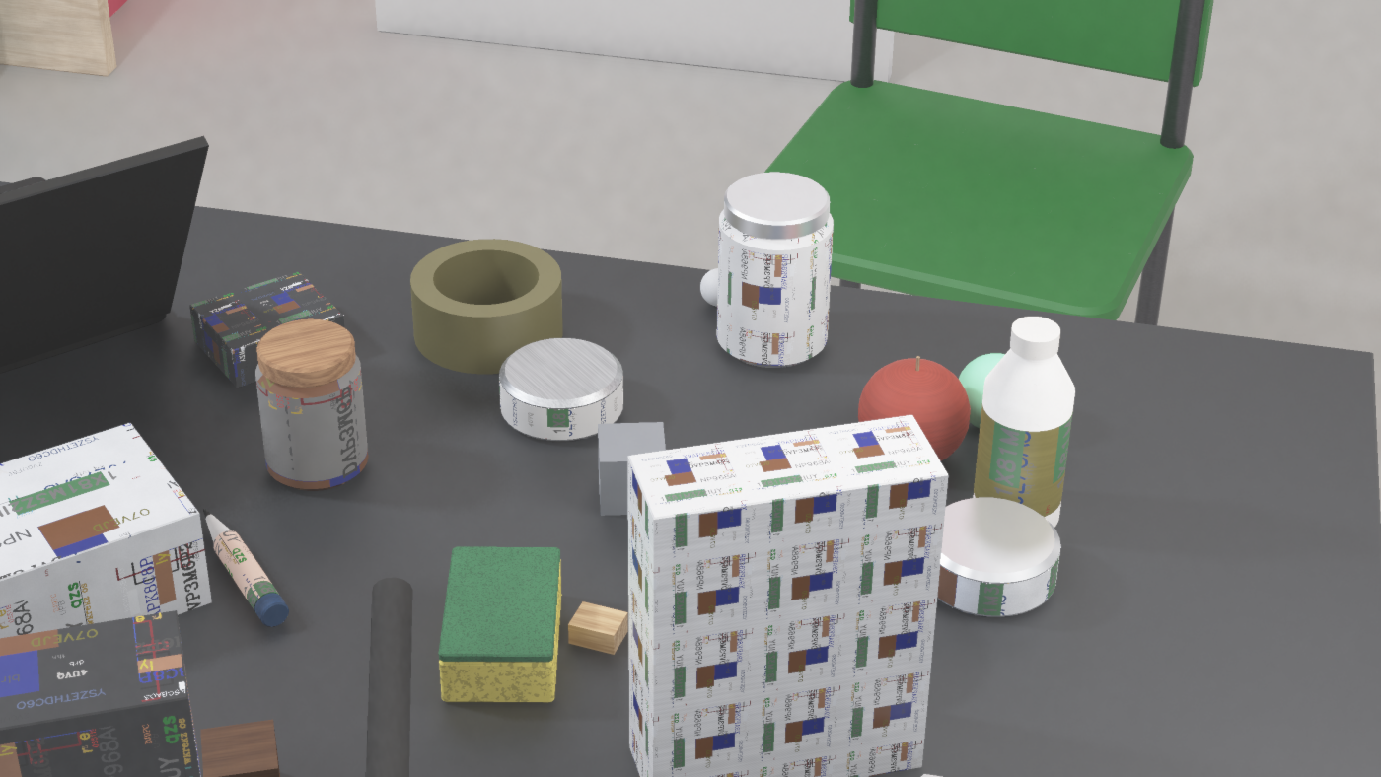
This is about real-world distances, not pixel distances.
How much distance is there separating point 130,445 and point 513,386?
0.863 feet

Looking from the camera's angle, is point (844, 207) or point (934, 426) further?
point (844, 207)

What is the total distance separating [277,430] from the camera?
1.481 m

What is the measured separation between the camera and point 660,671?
1206 mm

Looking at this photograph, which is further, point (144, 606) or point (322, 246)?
point (322, 246)

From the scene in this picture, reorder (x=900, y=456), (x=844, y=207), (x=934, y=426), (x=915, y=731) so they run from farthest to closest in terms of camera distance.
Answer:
1. (x=844, y=207)
2. (x=934, y=426)
3. (x=915, y=731)
4. (x=900, y=456)

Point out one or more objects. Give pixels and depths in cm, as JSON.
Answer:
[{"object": "box", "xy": [251, 317], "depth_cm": 162.5}, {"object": "block", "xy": [598, 627], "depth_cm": 137.4}]

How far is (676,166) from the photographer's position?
11.642 feet

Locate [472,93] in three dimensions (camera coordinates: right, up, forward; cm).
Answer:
(-35.8, 48.4, 374.8)

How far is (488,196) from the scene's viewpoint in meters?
3.463

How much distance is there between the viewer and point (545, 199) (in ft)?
11.341

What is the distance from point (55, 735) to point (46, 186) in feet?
1.657

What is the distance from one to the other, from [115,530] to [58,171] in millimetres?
2288

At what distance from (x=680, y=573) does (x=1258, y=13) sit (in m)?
3.128

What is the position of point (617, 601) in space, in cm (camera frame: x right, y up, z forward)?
(-4.5, -13.2, 141.8)

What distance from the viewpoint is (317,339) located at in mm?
1481

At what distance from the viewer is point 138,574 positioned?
1.370 m

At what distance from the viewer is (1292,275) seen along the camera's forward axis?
10.809 feet
